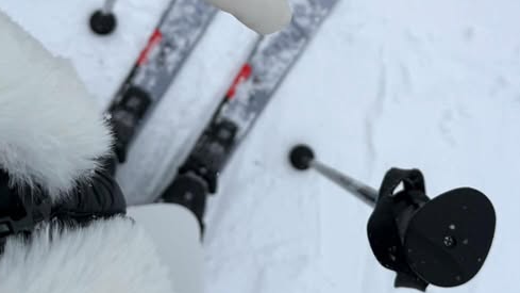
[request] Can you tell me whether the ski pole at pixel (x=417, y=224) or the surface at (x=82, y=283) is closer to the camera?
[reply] The closer one is the surface at (x=82, y=283).
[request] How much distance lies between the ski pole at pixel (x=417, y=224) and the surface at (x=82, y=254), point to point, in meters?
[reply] My estimate is 0.308 meters.
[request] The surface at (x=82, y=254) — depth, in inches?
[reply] It's roughly 17.9 inches from the lens.
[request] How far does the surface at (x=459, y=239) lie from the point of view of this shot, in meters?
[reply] 0.643 meters.
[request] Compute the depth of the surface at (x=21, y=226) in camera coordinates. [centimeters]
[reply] 44.4 centimeters or so.
